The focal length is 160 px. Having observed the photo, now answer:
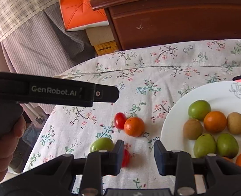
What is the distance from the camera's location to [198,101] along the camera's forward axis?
0.21 meters

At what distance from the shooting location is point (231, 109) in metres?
0.20

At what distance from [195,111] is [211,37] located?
8.74 inches

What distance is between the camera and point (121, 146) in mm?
119

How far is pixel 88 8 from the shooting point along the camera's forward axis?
1.436 ft

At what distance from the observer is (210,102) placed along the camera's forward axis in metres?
0.22

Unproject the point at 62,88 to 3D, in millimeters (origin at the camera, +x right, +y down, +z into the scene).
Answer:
(-44, -7, 120)

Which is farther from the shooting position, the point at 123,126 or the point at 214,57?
the point at 214,57

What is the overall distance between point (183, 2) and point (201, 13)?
1.71 inches

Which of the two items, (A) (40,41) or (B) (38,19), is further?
(A) (40,41)

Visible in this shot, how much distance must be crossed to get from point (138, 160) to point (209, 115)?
0.11 meters

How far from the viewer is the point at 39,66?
54.9cm

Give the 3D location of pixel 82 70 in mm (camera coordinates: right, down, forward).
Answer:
(-101, -71, 418)

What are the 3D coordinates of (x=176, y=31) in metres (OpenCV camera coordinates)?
(0.122, -0.153, 0.334)

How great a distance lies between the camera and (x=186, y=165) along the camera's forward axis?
0.07m

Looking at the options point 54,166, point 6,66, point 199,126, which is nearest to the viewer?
point 54,166

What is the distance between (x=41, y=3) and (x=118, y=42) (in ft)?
1.02

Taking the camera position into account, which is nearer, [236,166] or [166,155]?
[236,166]

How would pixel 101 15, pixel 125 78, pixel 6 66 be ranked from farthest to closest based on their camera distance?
pixel 6 66, pixel 101 15, pixel 125 78

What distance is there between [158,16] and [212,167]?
0.34 metres

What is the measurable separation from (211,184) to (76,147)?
0.23m

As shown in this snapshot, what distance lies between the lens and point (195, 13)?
290mm

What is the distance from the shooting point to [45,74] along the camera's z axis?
0.57m
